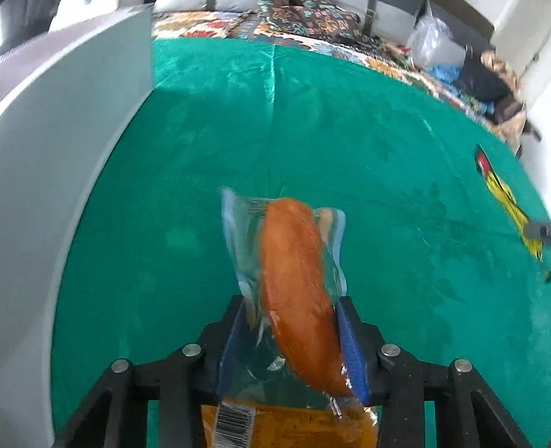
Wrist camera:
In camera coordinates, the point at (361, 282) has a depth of 0.15 metres.
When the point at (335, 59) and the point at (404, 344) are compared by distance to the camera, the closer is the point at (404, 344).
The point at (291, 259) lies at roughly 0.11 metres from the camera.
